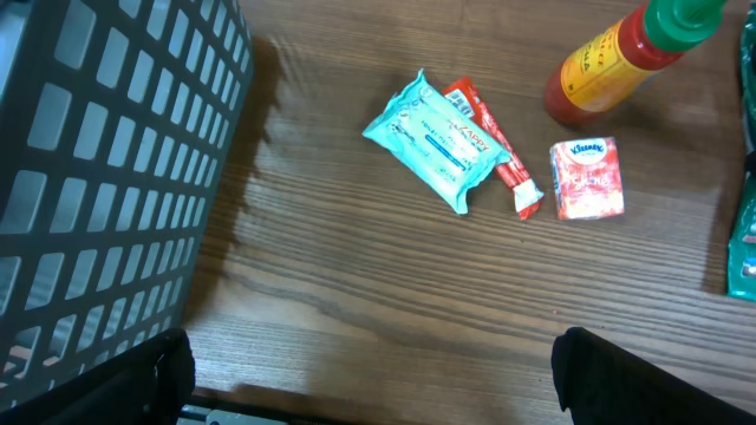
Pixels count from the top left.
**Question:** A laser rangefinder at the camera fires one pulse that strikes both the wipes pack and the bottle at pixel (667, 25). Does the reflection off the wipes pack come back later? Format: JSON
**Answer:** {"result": "yes"}

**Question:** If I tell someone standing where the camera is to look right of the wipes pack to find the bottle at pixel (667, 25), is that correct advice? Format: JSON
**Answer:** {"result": "yes"}

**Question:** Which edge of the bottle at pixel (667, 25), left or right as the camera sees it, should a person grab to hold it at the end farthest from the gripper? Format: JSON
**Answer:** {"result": "right"}

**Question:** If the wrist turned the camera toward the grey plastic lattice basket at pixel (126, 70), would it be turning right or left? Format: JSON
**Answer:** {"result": "left"}

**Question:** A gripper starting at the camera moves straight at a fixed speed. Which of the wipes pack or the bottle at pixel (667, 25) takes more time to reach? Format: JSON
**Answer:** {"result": "the wipes pack"}

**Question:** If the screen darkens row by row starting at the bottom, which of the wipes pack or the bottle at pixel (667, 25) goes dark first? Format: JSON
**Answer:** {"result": "the wipes pack"}

